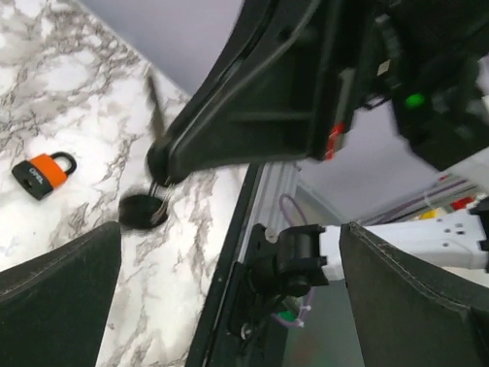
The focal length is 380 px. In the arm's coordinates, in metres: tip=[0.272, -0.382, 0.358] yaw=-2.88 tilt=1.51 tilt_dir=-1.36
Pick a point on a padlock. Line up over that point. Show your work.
Padlock: pixel (41, 174)
Spot straight below the gripper: (13, 361)
Offset right in the picture ≈ -0.040 m (measured parallel to the ground, though from here the point appears right of the landing spot)
Offset up in the picture ≈ 0.189 m
Picture right, in the arm's axes = (cos(yaw), sin(yaw)) = (cos(-2.88), sin(-2.88)) = (-0.966, -0.259)
Picture up, in the arm's axes = (-sin(yaw), cos(yaw)) = (0.259, -0.966)
Move = offset right × picture right + offset up × picture up = -0.040 × (-0.966, -0.259) + 0.189 × (0.259, -0.966) = (0.088, -0.172) m
Goal = tip + move = (0.272, -0.382) + (0.088, -0.172) = (0.360, -0.554) m
Length of the move = √(0.088² + (-0.172)²) = 0.193 m
Lined up already (within 0.02 m)? 0.193 ≥ 0.02, so no
